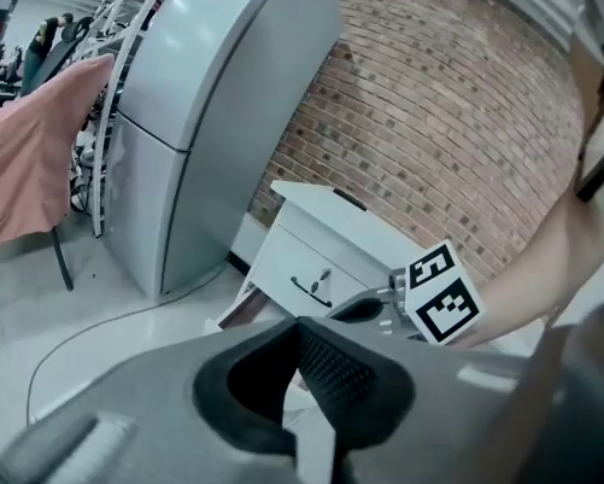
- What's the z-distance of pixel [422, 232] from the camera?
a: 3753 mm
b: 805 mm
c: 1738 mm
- b
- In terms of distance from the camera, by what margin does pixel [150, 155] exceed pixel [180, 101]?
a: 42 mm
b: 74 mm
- b
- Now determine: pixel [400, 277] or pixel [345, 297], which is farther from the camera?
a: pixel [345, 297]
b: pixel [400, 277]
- a
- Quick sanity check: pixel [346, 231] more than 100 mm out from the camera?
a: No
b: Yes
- b
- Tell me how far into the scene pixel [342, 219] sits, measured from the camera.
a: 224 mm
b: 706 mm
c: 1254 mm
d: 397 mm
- d
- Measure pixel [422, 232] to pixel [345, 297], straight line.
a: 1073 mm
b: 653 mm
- b
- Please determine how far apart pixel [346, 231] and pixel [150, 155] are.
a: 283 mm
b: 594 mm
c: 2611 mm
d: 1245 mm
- b
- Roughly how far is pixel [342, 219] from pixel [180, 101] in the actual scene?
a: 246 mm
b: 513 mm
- b
